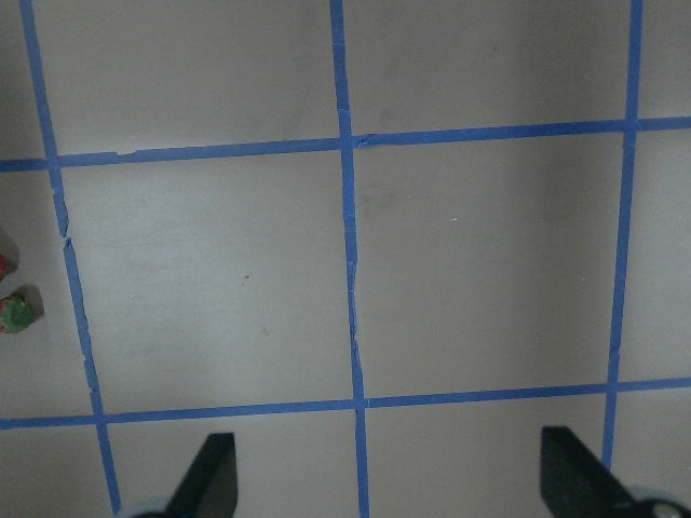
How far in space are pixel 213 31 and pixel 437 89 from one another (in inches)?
7.26

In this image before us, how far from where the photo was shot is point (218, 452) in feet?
0.432

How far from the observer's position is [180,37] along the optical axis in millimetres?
396

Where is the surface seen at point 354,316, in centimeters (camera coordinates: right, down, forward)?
(0.7, 5.1, 45.3)

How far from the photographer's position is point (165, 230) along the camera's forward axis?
431 millimetres

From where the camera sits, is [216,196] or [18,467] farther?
[18,467]

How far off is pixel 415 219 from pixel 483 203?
6.0 cm

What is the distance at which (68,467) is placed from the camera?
1.583 ft

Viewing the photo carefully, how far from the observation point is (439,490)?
1.627ft

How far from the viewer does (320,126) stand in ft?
1.358

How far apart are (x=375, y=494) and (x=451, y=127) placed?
356 millimetres

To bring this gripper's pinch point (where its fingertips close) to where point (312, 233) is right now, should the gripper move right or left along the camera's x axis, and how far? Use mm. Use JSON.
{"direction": "left", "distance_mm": 42}

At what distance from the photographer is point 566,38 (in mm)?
401

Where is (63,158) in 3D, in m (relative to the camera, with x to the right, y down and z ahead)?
(-0.236, -0.085, 0.415)

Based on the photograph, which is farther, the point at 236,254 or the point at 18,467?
the point at 18,467

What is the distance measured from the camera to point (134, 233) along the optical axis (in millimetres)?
431

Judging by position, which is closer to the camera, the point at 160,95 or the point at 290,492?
the point at 160,95

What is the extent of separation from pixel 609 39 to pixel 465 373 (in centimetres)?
30.8

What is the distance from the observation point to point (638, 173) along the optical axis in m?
0.427

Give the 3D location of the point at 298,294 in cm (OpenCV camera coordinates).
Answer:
(-4.3, 3.0, 44.7)

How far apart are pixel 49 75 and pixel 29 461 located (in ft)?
1.173

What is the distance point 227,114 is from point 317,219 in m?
0.113

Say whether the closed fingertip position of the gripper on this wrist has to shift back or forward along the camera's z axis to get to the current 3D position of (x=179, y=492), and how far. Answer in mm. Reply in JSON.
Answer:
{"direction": "back", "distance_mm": 48}

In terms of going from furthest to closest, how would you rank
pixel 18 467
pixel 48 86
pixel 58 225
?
pixel 18 467
pixel 58 225
pixel 48 86

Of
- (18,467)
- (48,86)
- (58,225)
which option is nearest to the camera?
(48,86)

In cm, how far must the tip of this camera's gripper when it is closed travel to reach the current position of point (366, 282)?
28.8

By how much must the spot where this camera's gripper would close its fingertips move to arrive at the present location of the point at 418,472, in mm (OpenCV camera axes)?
(57, 149, 330)
